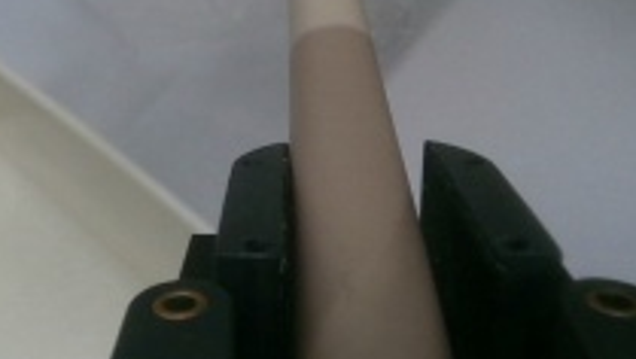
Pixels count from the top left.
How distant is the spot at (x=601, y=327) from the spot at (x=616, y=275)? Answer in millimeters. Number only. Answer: 216
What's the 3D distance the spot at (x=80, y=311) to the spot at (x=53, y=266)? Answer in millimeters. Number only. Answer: 21
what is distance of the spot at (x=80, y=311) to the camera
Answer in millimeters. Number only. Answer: 243
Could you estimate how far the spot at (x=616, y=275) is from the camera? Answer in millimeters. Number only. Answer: 263
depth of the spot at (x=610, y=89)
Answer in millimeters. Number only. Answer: 298
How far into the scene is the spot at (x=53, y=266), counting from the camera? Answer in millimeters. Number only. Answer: 249
